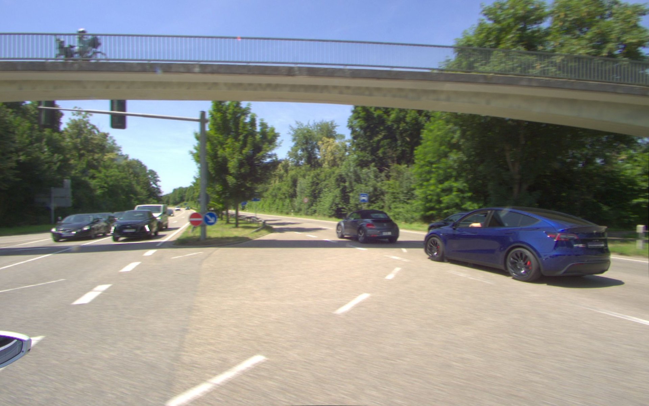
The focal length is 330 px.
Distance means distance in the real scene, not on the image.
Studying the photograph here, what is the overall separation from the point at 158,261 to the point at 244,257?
2.38m

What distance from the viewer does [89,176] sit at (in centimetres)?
5789

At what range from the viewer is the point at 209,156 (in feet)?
69.9

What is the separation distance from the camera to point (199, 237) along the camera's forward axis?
15.4 m

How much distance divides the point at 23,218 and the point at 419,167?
41.5 m

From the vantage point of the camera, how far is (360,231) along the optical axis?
15.0 m

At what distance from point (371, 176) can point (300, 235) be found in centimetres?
1763

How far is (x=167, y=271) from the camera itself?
7885 millimetres

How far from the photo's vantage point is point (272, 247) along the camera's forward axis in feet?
42.8

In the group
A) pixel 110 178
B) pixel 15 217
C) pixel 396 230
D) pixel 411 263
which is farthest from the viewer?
pixel 110 178

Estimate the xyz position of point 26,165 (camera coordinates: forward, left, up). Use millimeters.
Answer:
(34545, 31053, 4317)

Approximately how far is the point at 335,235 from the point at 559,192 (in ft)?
73.4

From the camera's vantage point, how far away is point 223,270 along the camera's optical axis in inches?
317

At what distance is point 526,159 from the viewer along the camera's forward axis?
1965cm

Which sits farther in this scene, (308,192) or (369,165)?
(308,192)

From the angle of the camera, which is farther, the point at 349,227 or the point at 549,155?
the point at 549,155

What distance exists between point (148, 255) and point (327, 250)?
6016mm

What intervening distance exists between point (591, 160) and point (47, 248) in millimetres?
34168

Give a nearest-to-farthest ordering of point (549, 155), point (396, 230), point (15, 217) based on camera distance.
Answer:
point (396, 230) < point (549, 155) < point (15, 217)

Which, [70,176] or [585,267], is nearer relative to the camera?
[585,267]

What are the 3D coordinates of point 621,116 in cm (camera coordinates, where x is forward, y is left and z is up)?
(1339, -1194, 360)

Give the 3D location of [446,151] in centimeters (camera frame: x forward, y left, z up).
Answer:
(2580, -946, 435)

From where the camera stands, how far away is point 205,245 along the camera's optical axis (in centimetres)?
1328
